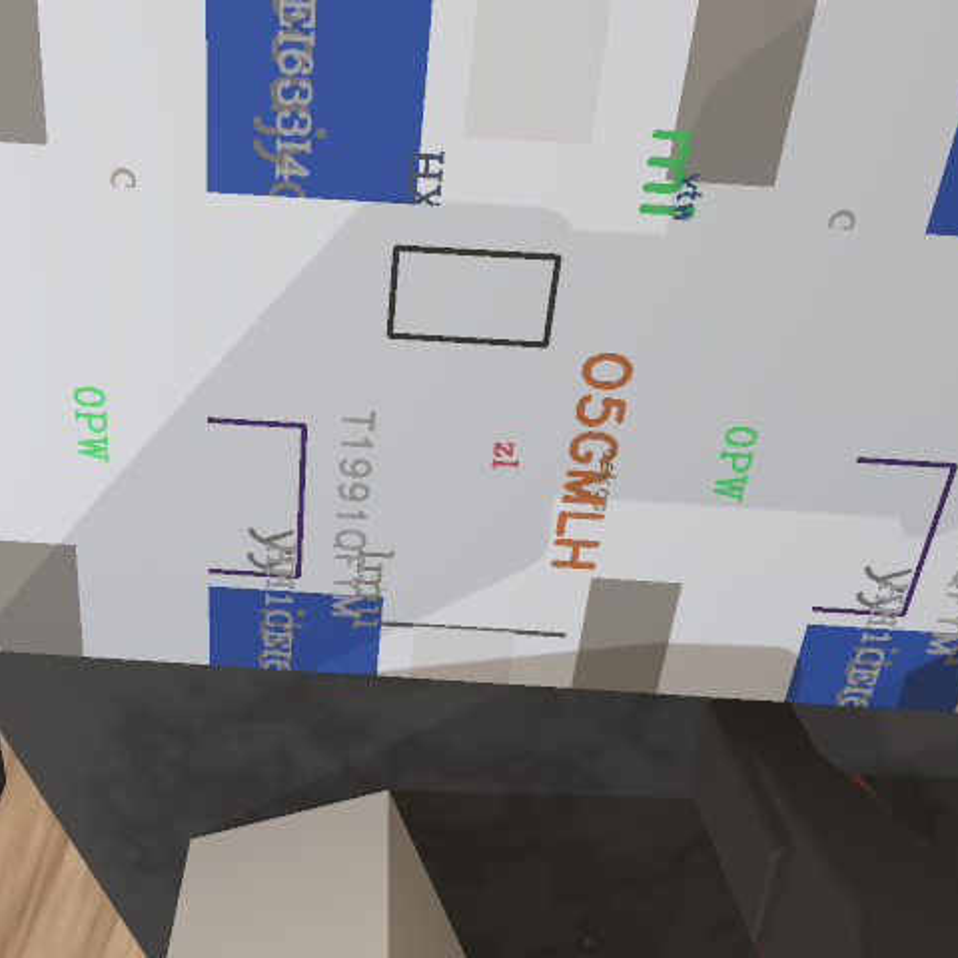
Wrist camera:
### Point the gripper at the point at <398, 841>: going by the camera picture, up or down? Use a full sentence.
To be aimed dead at the point at <398, 841>, I should move in my camera view down.

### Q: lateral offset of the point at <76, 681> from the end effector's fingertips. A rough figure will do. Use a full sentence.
Lining my fingers up with the point at <76, 681> takes a sideways move of 0.04 meters left.

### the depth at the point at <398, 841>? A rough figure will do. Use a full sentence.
Relative to the camera, the point at <398, 841> sits at a depth of 0.17 meters.

